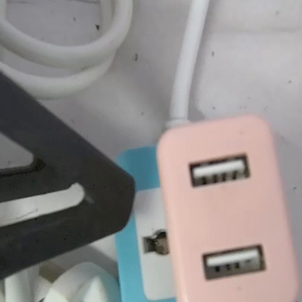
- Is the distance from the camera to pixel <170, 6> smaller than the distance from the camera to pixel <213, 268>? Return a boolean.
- False
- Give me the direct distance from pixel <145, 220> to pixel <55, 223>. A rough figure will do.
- ~35 millimetres.
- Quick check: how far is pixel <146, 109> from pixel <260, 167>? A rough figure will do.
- ~81 millimetres.
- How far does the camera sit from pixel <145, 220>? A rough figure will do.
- ~127 millimetres.
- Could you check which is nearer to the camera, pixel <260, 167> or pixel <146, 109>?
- Pixel <260, 167>.
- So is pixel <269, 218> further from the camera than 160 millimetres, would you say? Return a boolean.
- False
